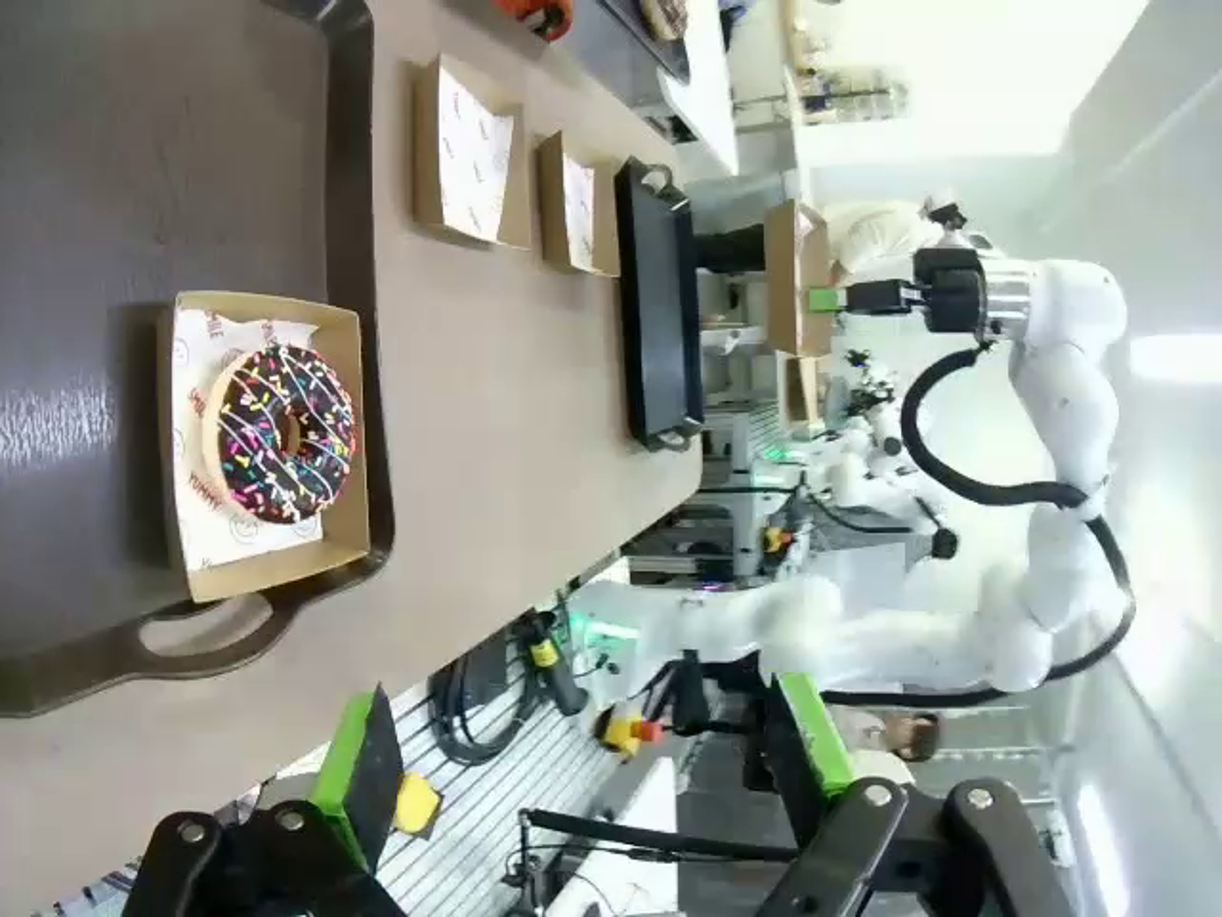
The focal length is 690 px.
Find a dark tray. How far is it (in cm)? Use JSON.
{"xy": [659, 310], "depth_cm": 94.8}
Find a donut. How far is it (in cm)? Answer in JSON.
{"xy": [277, 415], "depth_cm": 32.4}
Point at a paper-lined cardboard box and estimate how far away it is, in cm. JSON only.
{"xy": [468, 125], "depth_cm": 55.2}
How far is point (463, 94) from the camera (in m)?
0.532
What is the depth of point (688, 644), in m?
1.051
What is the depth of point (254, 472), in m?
0.312
